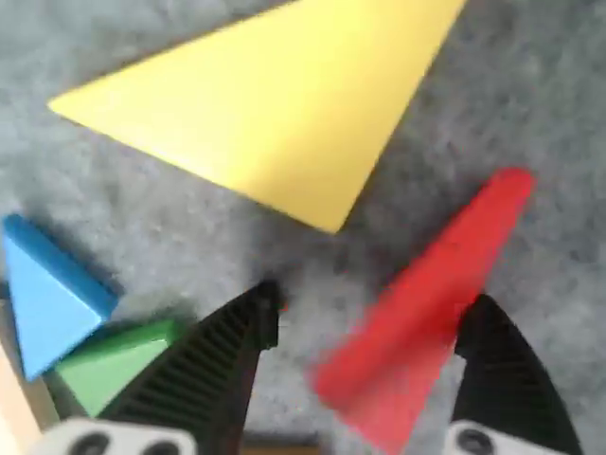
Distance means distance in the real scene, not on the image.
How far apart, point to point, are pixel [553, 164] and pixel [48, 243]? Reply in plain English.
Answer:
Pixel [553, 164] and pixel [48, 243] are 12.5cm apart.
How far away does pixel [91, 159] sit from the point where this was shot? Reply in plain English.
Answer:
Looking through the camera, pixel [91, 159] is about 10.5cm away.
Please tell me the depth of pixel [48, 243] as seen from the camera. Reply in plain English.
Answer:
Looking through the camera, pixel [48, 243] is about 11.0cm away.
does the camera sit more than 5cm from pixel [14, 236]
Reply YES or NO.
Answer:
YES
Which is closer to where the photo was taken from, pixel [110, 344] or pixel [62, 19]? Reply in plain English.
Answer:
Between pixel [110, 344] and pixel [62, 19], the one more in the foreground is pixel [62, 19].
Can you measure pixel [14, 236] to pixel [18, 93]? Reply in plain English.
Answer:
The straight-line distance between pixel [14, 236] and pixel [18, 93] is 3.4cm.
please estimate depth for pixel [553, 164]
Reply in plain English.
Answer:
The camera sees pixel [553, 164] at a depth of 10.1cm.
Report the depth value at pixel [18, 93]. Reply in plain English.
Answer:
The range from the camera to pixel [18, 93] is 9.9cm.
